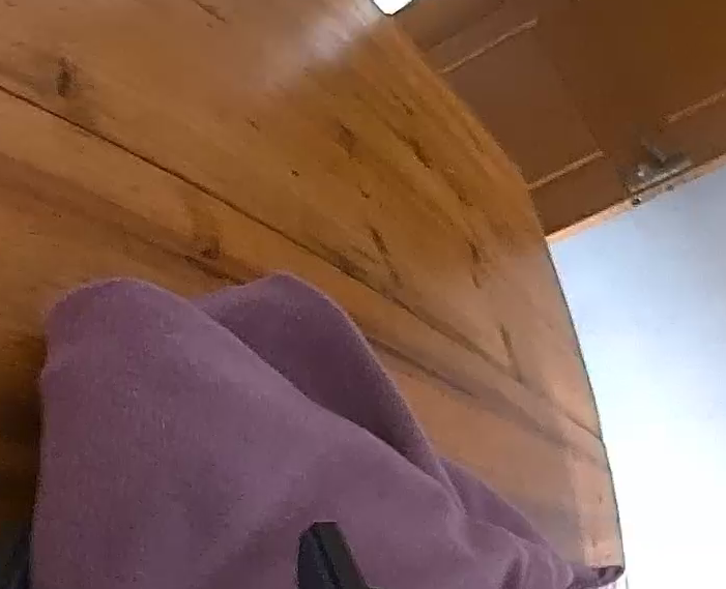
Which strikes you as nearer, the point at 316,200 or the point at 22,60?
the point at 22,60

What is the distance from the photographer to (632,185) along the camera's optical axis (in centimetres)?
143.1

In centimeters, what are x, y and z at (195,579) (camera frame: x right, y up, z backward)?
(-3.2, -5.8, -11.7)

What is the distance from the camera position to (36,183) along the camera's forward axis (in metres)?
0.152

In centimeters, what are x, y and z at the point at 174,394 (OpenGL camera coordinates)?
(-3.8, -2.0, -12.3)

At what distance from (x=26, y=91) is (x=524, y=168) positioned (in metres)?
1.579

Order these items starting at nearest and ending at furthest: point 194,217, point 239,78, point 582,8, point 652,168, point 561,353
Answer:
point 194,217
point 239,78
point 561,353
point 652,168
point 582,8

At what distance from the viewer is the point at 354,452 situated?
0.552ft

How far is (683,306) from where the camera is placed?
158.8 cm

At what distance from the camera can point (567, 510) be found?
459 millimetres

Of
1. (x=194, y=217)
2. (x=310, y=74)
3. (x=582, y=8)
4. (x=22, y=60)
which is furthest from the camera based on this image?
(x=582, y=8)

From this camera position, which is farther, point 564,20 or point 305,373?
point 564,20

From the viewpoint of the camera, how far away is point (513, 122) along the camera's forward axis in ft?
5.556

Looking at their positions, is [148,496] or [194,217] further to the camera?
[194,217]

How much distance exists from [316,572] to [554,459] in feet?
1.349

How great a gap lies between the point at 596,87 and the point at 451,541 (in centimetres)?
162.5

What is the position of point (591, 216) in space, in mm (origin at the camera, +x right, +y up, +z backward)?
(560, 193, -1475)

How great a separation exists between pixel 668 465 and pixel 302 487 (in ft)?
5.433

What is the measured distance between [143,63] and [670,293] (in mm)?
1678

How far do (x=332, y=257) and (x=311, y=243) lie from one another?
0.015 metres

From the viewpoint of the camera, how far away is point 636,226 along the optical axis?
1695 mm

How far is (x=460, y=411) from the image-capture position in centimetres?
33.3

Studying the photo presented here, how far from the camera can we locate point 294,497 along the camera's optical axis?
0.145 meters
